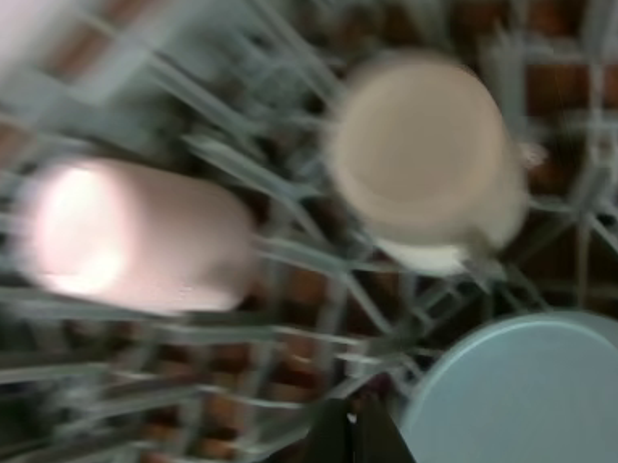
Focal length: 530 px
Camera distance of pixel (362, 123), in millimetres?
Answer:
About 171 millimetres.
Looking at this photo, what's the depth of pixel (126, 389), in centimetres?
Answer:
24.2 centimetres or so.
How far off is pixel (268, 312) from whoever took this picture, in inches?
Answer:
Somewhere near 10.9 inches.
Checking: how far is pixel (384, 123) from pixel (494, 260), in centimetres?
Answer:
Looks like 9.9 centimetres.
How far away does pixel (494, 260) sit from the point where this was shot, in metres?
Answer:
Depth: 0.232 metres.
